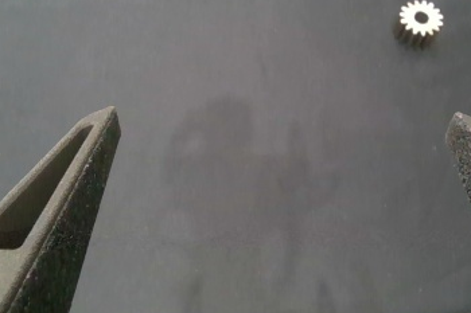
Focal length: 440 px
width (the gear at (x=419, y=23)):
0.040m.
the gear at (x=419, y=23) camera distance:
0.432m.
